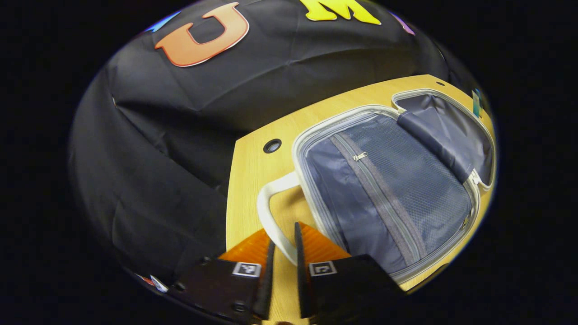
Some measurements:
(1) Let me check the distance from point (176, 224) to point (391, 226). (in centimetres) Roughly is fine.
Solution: 56 centimetres
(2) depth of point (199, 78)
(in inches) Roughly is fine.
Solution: 11 inches
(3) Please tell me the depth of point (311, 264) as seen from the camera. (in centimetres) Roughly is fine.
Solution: 7 centimetres
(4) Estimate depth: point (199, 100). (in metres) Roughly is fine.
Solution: 0.33 metres
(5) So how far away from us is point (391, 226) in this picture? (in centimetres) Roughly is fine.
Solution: 11 centimetres
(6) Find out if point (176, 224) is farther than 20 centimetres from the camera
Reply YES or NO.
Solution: YES
